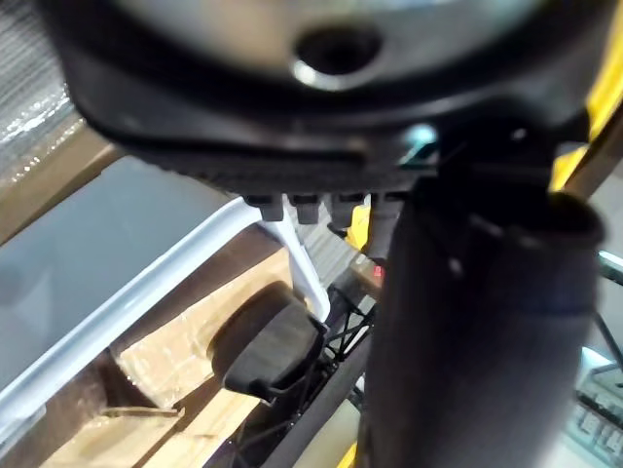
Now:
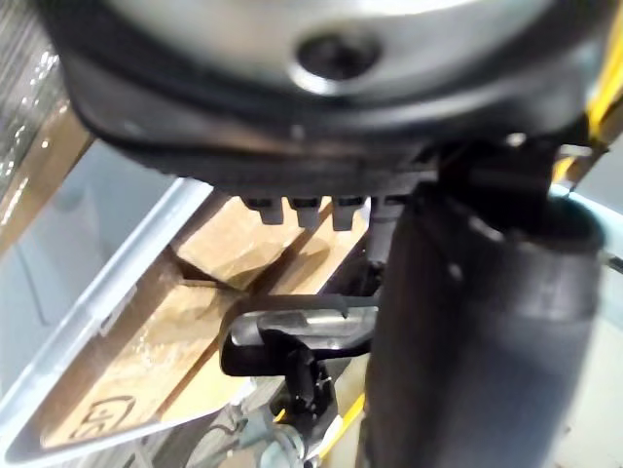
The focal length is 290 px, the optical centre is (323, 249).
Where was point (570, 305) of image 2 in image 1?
moved
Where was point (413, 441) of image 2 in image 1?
on the gripper
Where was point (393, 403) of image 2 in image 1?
on the gripper
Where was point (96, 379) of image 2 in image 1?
out of view
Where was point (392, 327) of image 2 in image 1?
on the gripper
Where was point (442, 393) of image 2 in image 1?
on the gripper
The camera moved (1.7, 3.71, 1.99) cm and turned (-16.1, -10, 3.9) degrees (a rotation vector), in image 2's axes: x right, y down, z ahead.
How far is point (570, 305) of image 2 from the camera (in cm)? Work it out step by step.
In image 1: it moved, so can't triangulate
Depth by eye ≈ 4.3 cm
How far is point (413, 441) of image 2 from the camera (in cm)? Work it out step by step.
In image 1: it moves with the camera, so can't triangulate
Depth by eye ≈ 5.8 cm
